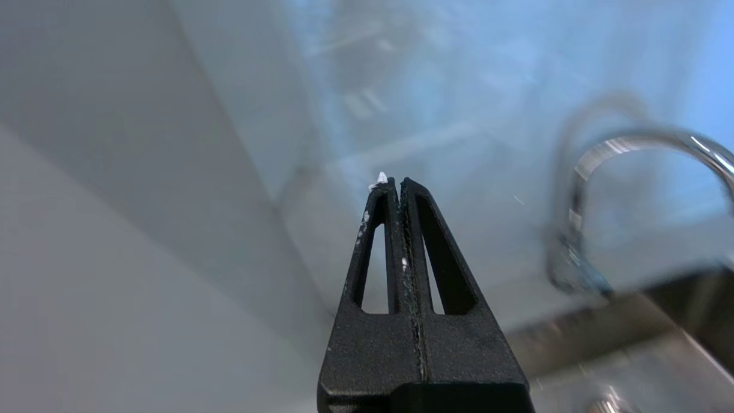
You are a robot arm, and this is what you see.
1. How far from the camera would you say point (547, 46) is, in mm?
474 mm or so.
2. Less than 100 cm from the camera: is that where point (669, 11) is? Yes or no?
Yes
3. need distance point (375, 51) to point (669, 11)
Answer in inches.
Estimated: 14.7 in.
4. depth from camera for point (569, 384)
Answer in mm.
The depth is 743 mm.
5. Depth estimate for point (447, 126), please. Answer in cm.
Its depth is about 50.0 cm.
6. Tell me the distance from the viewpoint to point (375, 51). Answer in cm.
It's 43.0 cm away.
